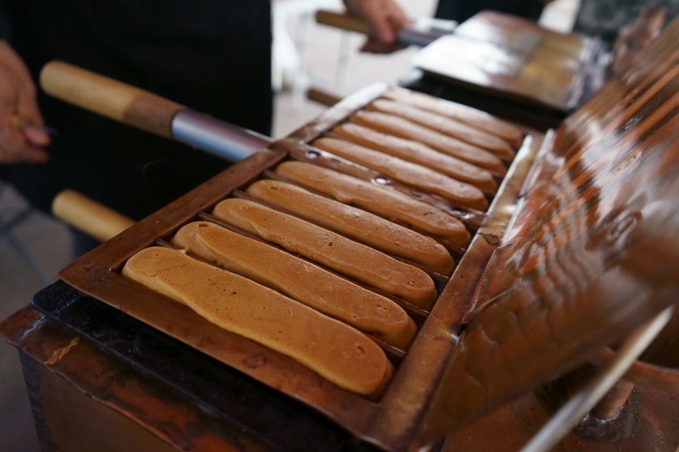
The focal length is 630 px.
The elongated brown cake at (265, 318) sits 298 mm from the camera.
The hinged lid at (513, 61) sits 601 mm from the camera.
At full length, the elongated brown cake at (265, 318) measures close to 135 mm.
